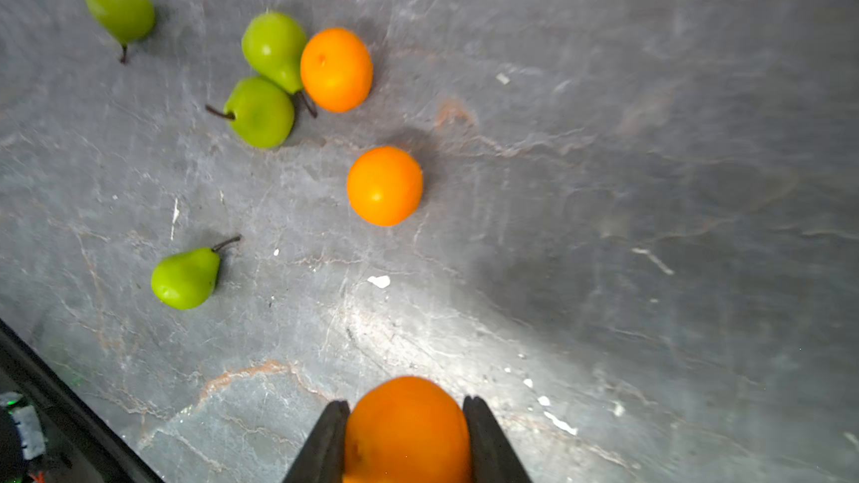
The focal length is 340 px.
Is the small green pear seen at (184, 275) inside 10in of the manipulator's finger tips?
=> Yes
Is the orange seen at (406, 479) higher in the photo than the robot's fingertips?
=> No
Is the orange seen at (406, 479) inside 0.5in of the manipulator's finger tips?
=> No
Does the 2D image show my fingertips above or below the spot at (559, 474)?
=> Above
